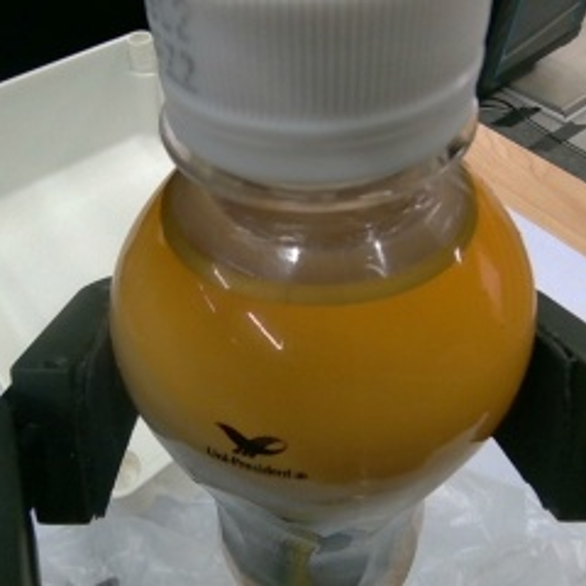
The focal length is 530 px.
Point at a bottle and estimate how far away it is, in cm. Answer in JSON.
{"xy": [323, 286], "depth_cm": 6.1}
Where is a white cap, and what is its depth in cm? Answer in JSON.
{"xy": [321, 86], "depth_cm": 4.6}
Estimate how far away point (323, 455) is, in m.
0.064
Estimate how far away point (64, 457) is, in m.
0.073
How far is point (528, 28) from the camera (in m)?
1.541
